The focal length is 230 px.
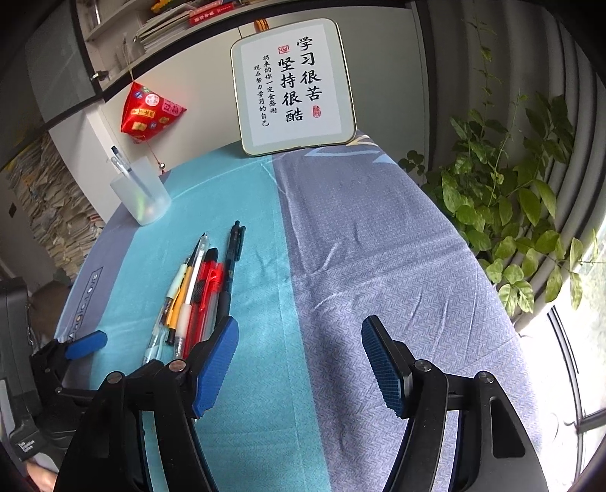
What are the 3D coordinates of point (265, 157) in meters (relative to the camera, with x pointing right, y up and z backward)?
(-0.059, 0.168, -0.359)

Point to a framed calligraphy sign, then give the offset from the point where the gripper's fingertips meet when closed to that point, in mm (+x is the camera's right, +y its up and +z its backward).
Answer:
(291, 87), offset (-16, 310, -171)

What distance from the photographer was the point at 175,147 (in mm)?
631

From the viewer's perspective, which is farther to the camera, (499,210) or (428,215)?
(499,210)

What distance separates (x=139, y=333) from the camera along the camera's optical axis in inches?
7.16

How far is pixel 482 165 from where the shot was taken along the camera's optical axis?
12.42 inches

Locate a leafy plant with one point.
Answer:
(511, 197)

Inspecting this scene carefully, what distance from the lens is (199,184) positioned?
35.6cm

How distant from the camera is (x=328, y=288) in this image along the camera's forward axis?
168 millimetres

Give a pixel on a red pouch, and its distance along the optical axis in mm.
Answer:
(148, 112), 436 mm

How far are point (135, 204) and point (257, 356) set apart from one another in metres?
0.31

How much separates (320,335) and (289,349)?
0.074ft

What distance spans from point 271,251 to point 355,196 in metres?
0.11

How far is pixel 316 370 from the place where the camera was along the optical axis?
133 millimetres

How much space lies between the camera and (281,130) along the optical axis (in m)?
0.34

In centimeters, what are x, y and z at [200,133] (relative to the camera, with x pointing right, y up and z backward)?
(-31.9, 39.8, -61.2)

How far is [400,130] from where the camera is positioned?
676mm

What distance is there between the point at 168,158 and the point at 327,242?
0.73 meters

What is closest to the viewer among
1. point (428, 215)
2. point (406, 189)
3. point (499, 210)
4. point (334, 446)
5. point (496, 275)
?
point (334, 446)

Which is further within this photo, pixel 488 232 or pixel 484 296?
pixel 488 232
